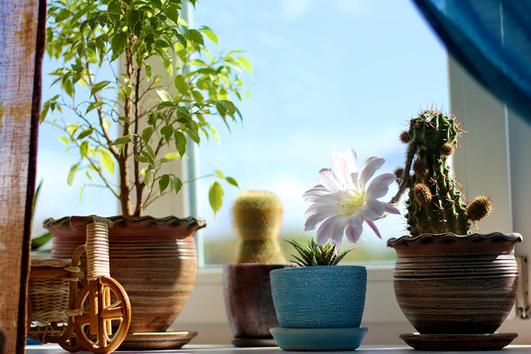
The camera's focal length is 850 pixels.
Input: From end to end, how long is the scalloped pot rim at (136, 221), in cm? Answer in a sentence.
Output: It's 19.7 centimeters long.
Input: From end to end, how long is the blue ceramic pot at (319, 296), in cm? Answer in a sentence.
Output: It's 10.7 centimeters long.
Input: From end to end, how long is the potted plant at (254, 268), in cm? Answer in a sentence.
Output: It's 20.7 centimeters long.
Input: Can you estimate how wide the potted plant at (254, 268) actually is, in cm? Tell me briefly.
Output: Roughly 9.1 centimeters.
Input: For a 5 centimeters opening, is the cactus at (435, 179) narrow enough?
Output: no
Input: The scalloped pot rim at (136, 221) is how far from the camera, in cm? Tell me briefly.
Output: About 103.4 centimeters.
